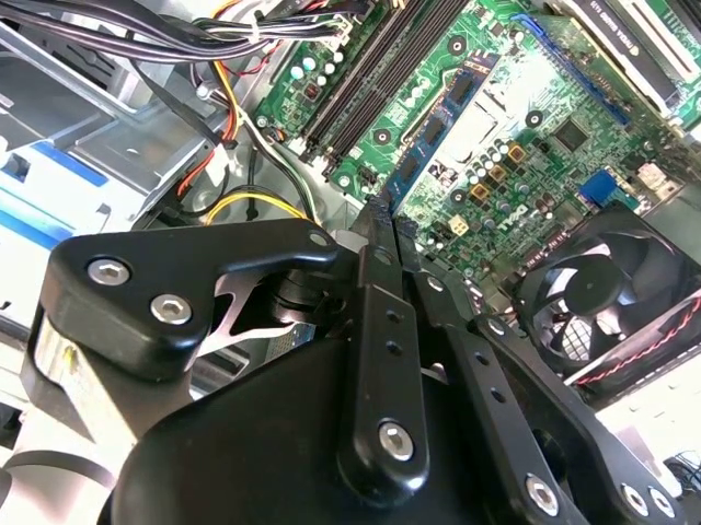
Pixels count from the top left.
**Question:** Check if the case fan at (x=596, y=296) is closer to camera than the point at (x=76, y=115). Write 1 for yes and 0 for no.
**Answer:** 0

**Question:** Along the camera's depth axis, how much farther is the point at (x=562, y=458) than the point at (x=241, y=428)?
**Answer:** 2.6 cm.

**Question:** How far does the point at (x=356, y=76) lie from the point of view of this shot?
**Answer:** 27.9 cm.

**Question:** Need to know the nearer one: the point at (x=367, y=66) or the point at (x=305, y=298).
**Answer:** The point at (x=305, y=298).

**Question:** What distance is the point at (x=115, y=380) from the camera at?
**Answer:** 7.0 cm.

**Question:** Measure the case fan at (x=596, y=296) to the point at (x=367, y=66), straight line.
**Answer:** 19.8 cm.

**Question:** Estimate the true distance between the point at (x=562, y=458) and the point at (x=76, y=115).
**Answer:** 21.4 cm.

